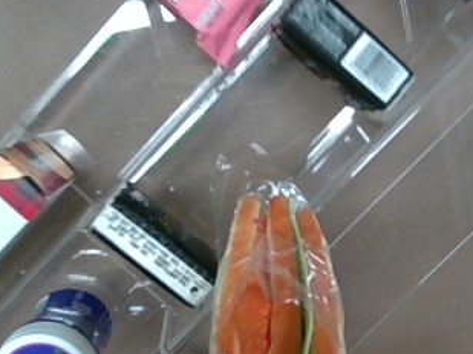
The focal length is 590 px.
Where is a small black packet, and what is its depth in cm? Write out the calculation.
Location: (323, 37)
Opposite edges: (290, 5), (394, 100)
Size in the image = √((394 - 290)² + (100 - 5)²) = 141 px
Physical size ≈ 7.3 cm
Depth = focal length × physical size / size in the image = 590 × 7.3 / 141 = 30.5 cm
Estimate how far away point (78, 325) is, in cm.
33.2
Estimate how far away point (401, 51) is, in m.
0.44
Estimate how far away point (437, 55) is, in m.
0.44
